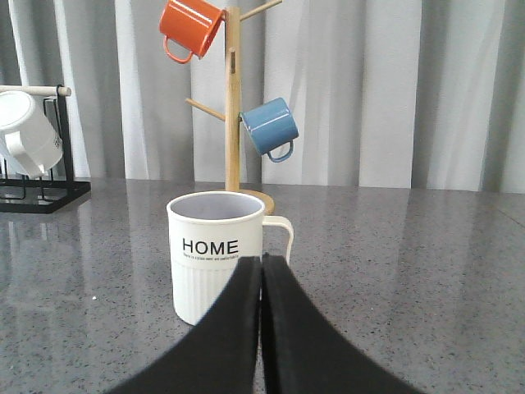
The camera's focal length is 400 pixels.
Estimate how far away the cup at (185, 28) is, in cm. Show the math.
Actual span: about 7.0 cm
Opposite edges: (161, 18), (211, 40)
Span in the image = sqrt((211 - 161)^2 + (40 - 18)^2) = 55 px
Depth = focal length * actual span / span in the image = 400 * 7.0 / 55 = 50.9 cm
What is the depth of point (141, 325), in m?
0.34
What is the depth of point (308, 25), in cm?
68.8
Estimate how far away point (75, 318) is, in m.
0.35
